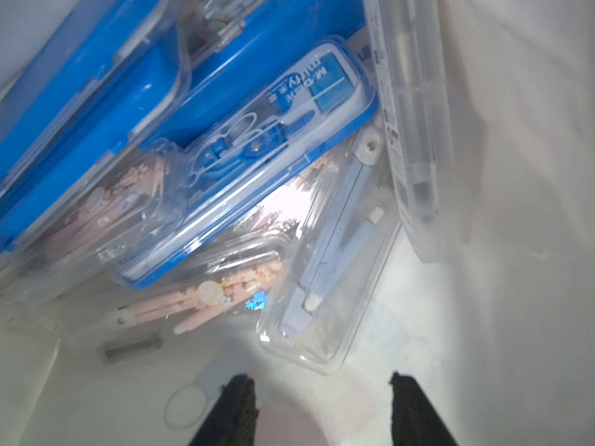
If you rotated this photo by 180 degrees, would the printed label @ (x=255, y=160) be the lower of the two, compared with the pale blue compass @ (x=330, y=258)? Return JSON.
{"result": "yes"}

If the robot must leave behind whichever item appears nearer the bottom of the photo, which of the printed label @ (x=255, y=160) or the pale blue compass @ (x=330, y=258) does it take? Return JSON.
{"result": "the printed label"}

